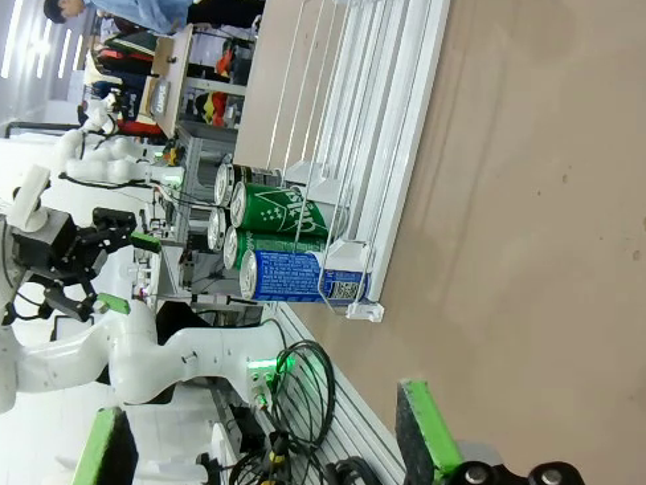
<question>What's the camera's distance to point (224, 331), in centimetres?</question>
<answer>106.3 cm</answer>
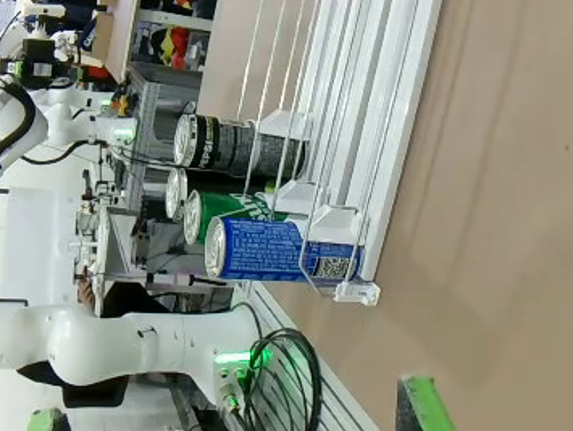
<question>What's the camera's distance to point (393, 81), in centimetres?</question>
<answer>51.3 cm</answer>
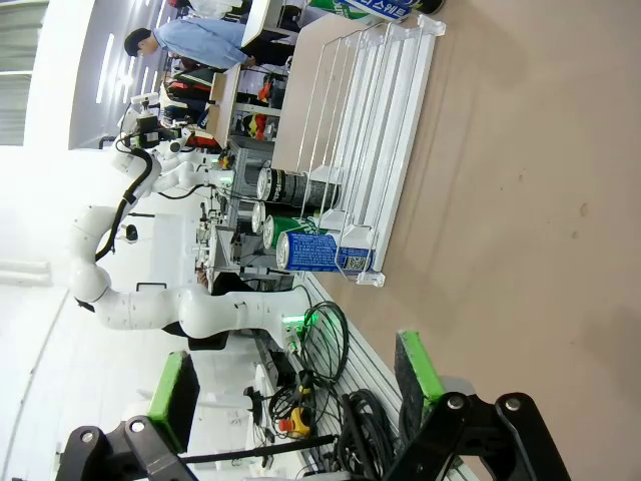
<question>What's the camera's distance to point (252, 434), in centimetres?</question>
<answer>138.9 cm</answer>
